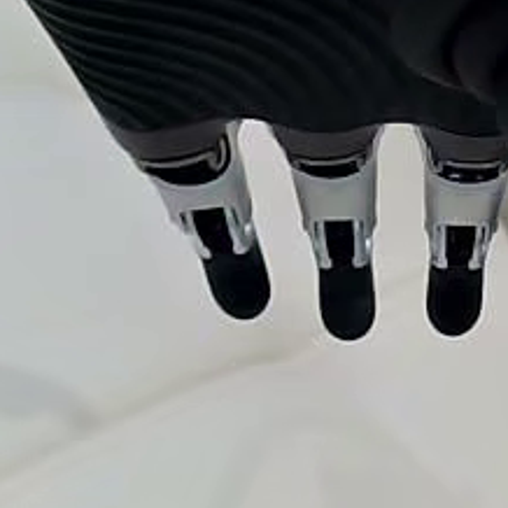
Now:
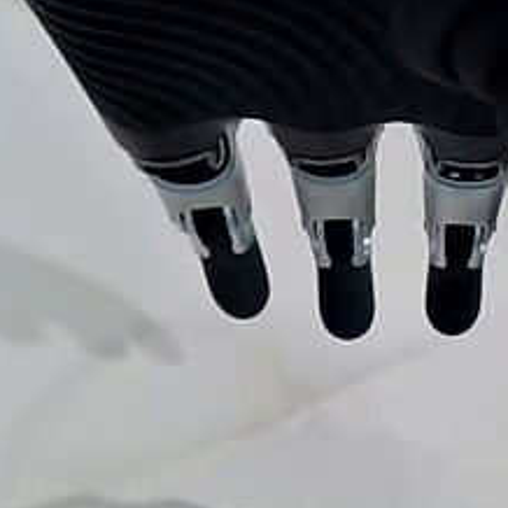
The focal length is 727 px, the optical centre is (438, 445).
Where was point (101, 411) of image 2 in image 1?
out of view
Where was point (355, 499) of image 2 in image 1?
out of view
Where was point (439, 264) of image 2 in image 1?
on the gripper
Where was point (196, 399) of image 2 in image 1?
out of view
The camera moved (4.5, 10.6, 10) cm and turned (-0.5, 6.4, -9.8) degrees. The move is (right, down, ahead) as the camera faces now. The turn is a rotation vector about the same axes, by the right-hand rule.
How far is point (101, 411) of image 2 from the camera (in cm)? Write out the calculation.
Match in image 1: out of view, so can't triangulate
Depth ≈ 24.1 cm
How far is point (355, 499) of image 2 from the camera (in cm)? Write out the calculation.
Match in image 1: out of view, so can't triangulate
Depth ≈ 28.9 cm
